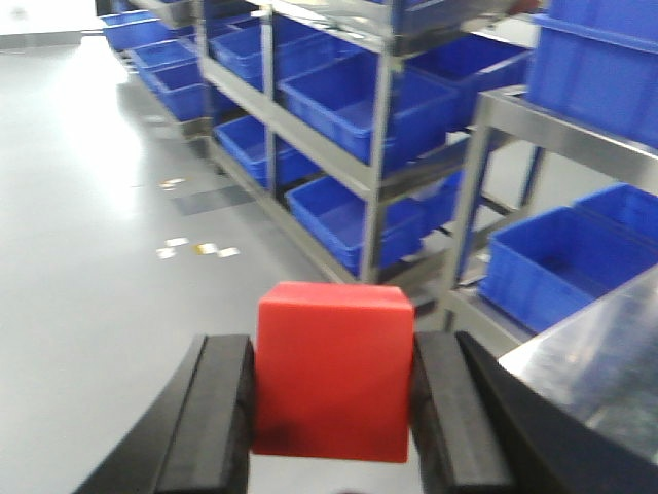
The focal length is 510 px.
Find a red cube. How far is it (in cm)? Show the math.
Location: (334, 344)
Opposite edges: (328, 457), (337, 284)
Size in pixels = sqrt((337 - 328)**2 + (457 - 284)**2) = 173 px
Actual size ~ 3.9 cm
Distance = focal length * actual size / size in pixels = 510 * 3.9 / 173 = 11.5 cm
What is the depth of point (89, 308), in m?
1.653
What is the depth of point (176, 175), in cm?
245.6
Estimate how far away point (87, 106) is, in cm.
314.9
